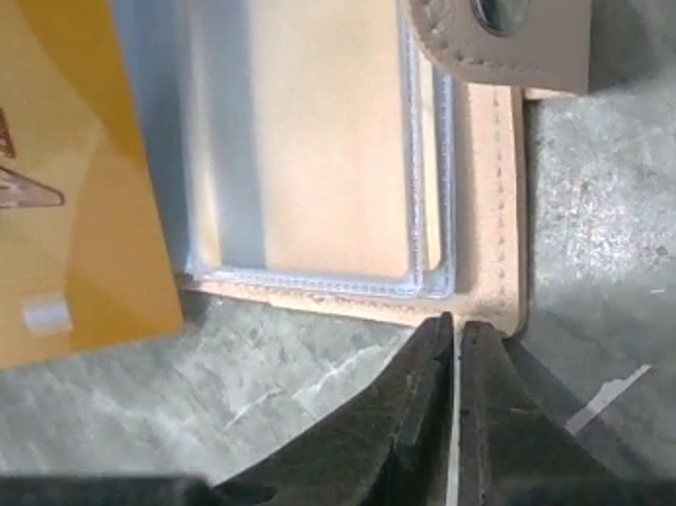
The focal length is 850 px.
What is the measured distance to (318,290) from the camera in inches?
6.74

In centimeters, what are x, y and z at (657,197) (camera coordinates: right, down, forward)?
(5.0, -0.9, 12.7)

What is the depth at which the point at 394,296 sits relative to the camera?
0.523 feet

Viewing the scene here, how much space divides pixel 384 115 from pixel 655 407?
69mm

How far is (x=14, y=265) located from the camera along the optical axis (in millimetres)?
184

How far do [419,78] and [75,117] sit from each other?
0.070 m

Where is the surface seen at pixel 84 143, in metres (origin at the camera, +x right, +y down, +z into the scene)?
(-0.049, -0.022, 0.177)

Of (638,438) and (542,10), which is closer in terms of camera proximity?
(542,10)

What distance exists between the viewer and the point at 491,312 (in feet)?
0.481

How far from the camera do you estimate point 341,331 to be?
175 millimetres

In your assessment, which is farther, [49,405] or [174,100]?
[49,405]

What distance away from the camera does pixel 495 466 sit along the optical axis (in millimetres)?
82

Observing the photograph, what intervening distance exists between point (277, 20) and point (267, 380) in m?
0.077

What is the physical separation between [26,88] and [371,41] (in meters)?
0.066

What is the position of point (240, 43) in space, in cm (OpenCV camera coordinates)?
(-1.9, -4.1, 17.2)

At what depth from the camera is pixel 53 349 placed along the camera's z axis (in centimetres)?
19.5

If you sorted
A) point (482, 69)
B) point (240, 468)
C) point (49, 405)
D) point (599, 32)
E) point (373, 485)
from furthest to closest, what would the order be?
point (49, 405), point (240, 468), point (599, 32), point (482, 69), point (373, 485)

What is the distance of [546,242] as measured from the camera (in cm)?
14.1

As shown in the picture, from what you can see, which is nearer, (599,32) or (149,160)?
(599,32)

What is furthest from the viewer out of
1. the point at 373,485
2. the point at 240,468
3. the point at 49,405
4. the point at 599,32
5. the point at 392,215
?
the point at 49,405

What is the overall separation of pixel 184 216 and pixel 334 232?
0.043 meters

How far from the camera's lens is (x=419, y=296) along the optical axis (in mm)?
155

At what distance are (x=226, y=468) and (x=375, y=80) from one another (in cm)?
10.1
